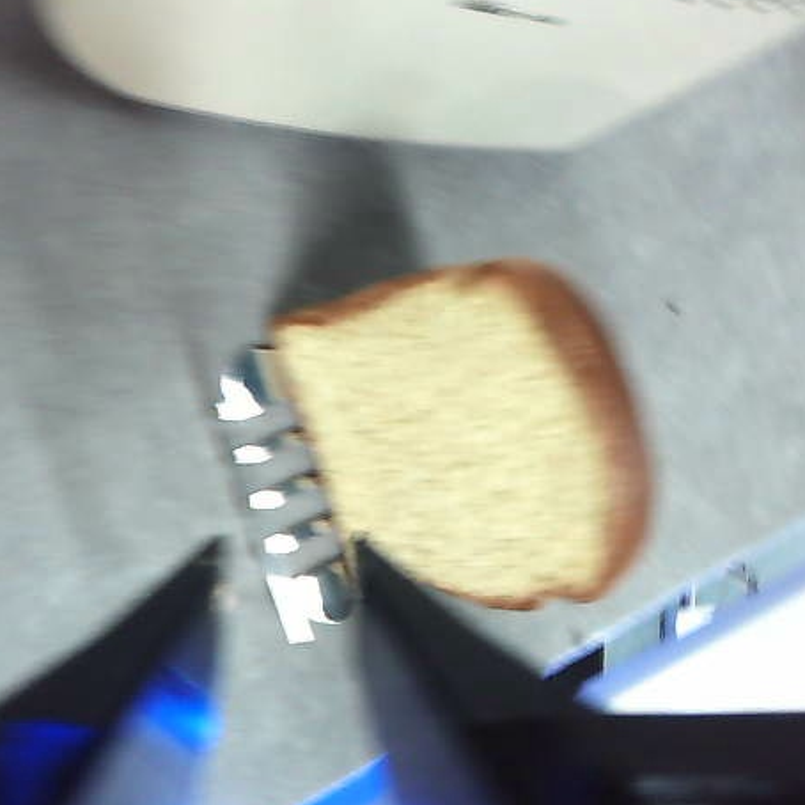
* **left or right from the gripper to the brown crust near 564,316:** right
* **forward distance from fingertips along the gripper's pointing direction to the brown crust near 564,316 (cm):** 18.2
